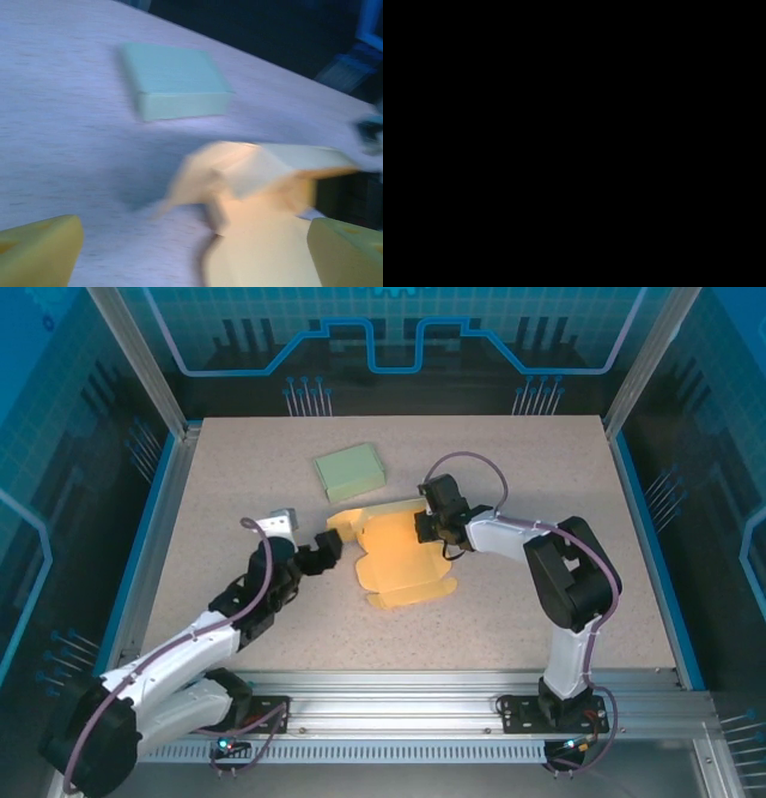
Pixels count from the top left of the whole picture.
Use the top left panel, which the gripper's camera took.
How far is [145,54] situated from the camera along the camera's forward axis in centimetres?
33.5

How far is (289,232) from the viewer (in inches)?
12.25

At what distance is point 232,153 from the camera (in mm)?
209

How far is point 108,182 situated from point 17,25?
26.4 cm

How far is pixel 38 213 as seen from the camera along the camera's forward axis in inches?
8.18

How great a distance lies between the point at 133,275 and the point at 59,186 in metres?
0.11

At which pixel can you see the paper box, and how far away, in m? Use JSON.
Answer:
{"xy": [263, 204], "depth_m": 0.320}

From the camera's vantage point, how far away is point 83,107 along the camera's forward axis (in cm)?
29.0

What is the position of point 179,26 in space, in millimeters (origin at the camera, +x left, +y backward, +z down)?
(26, -509, -256)

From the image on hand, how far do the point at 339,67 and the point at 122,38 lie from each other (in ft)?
1.86

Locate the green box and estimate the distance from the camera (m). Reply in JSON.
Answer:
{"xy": [174, 81], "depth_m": 0.328}

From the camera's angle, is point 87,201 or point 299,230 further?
point 299,230

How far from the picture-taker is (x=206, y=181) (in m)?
0.22

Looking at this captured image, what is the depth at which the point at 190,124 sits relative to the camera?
1.153ft

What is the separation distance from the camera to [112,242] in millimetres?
220

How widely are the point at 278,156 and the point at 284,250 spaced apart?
154mm

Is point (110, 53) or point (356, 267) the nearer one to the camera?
point (356, 267)

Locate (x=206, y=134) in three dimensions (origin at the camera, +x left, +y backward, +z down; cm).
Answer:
(-2.2, -35.4, -1.3)

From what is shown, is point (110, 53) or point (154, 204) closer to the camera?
point (154, 204)
